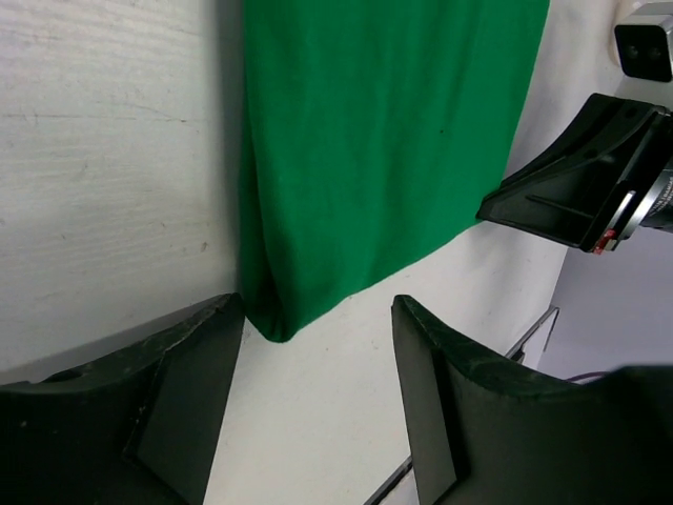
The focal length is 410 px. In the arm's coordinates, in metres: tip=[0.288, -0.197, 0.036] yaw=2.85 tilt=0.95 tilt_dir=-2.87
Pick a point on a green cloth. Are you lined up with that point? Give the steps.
Green cloth: at (384, 104)
Where the gripper would land if lowered straight down: (301, 297)
Gap right in the image ≈ 0.054 m
Gap up in the image ≈ 0.063 m
Image right, in the arm's axes = (cos(yaw), sin(yaw)) = (cos(2.85), sin(2.85)) = (-0.958, 0.287)
Image up, in the arm's axes = (-sin(yaw), cos(yaw)) = (-0.287, -0.958)
Move = gap right × image right + gap up × image up = 0.054 × (-0.958, 0.287) + 0.063 × (-0.287, -0.958) = (-0.070, -0.045) m
Goal = tip + move = (0.288, -0.197) + (-0.070, -0.045) = (0.218, -0.242) m
Distance to move = √((-0.070)² + (-0.045)²) = 0.083 m
Lined up (within 0.02 m)? 0.083 ≥ 0.02, so no
